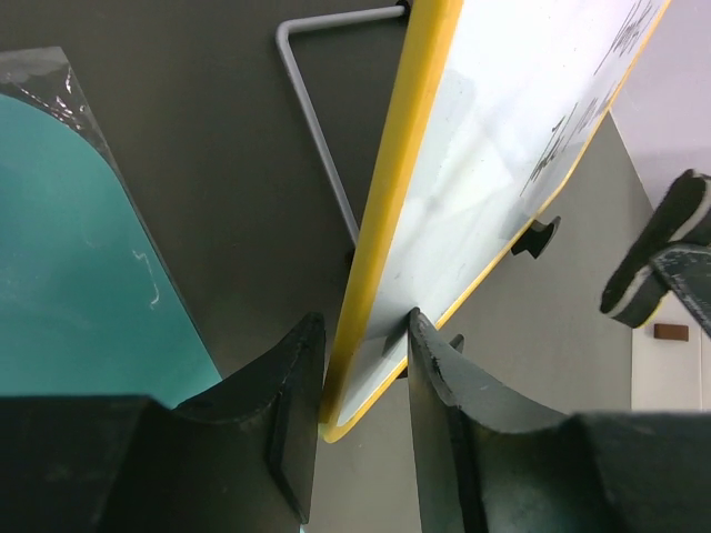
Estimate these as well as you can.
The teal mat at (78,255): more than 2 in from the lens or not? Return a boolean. true
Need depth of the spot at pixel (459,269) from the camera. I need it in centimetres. approx. 17.5 cm
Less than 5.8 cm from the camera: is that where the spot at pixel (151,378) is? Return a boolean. false
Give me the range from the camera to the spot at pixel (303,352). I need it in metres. approx. 0.107 m
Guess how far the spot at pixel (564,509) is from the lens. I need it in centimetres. approx. 3.8 cm
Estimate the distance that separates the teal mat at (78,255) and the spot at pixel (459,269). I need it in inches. approx. 5.1 in
